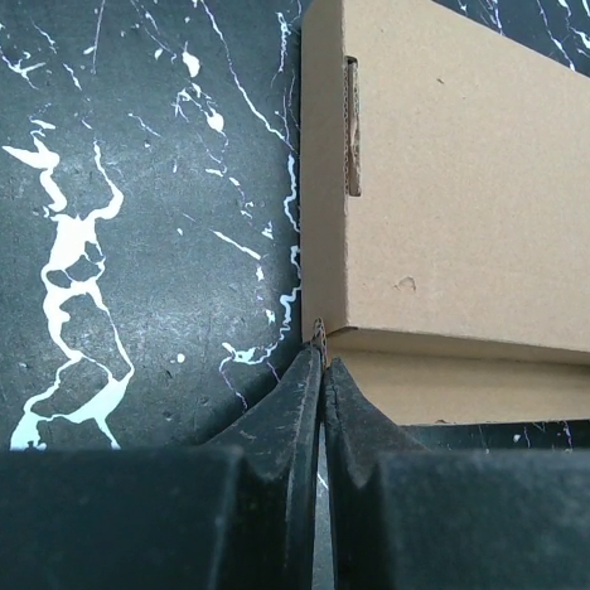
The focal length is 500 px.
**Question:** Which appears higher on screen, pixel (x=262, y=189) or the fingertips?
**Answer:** Pixel (x=262, y=189) is higher in the shot.

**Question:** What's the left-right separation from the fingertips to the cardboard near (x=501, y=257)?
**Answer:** Estimate: 6 cm to the right.

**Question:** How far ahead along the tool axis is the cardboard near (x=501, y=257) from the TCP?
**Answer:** That'd be 4 cm.

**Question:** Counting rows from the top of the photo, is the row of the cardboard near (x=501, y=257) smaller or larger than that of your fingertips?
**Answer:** The row number is smaller for the cardboard near (x=501, y=257).

